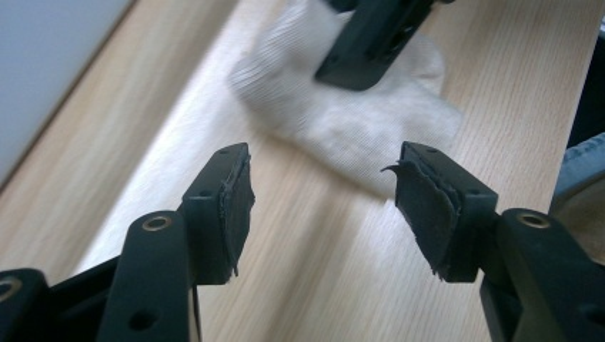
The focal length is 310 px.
Which is at a greater distance from the camera, the surface at column 568, row 208 or the surface at column 257, row 83? Tell me briefly.
Answer: I'd go with the surface at column 568, row 208.
What's the camera depth reading for the cloth located at column 357, row 120? Tell me briefly.
Answer: It's roughly 12.4 centimetres from the lens.
What's the z-distance of the surface at column 375, row 244 from the camera? Tell me briefly.
Answer: About 13.3 centimetres.
